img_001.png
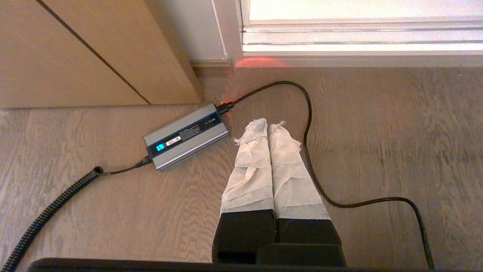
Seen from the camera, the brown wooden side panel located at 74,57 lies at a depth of 52.3 centimeters.
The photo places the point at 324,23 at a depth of 72.4 centimeters.
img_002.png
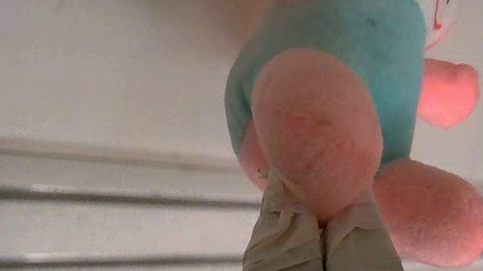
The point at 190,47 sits 26.1 centimeters from the camera.
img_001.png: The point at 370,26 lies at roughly 71.2 centimeters from the camera.
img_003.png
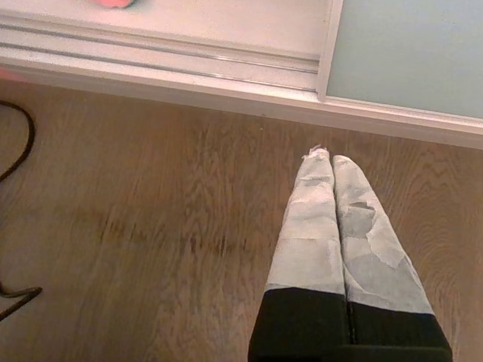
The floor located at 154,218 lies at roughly 72.7 centimeters from the camera.
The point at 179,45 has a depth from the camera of 76.3 centimeters.
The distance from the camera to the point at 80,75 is 78.9 centimeters.
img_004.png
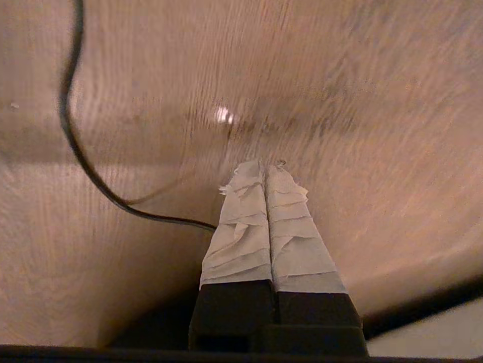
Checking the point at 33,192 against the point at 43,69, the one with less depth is the point at 43,69.
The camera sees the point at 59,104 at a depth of 34.5 centimeters.
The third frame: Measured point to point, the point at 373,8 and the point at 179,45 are 41.4 centimeters apart.
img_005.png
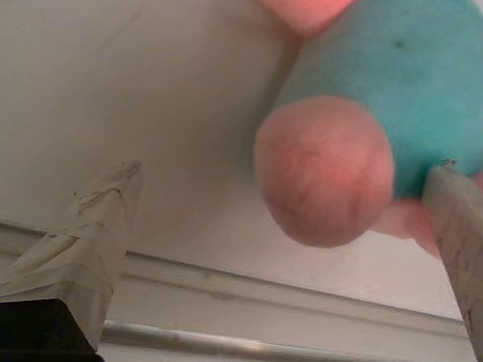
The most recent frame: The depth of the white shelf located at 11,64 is 16.4 centimeters.
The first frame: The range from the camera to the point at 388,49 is 69.3 centimeters.
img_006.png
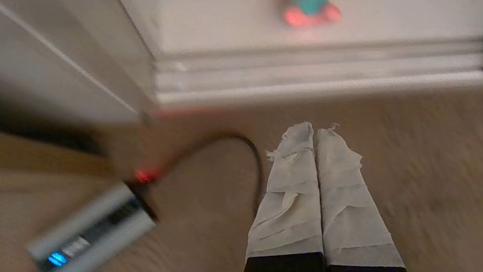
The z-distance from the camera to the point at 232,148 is 81.0 centimeters.
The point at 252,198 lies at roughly 79.3 centimeters from the camera.
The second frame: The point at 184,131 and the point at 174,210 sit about 5.7 centimeters from each other.
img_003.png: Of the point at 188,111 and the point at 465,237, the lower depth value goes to the point at 465,237.
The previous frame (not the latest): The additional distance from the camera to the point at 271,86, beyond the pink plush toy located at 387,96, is 5.5 centimeters.
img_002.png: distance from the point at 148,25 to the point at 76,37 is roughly 4.2 centimeters
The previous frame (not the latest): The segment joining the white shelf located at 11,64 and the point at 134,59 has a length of 5.2 centimeters.
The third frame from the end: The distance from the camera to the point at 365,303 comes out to 128.2 centimeters.
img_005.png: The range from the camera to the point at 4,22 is 16.5 centimeters.
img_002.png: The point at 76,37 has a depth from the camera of 23.9 centimeters.
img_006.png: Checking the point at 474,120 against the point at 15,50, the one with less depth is the point at 15,50.
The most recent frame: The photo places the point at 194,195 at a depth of 79.0 centimeters.
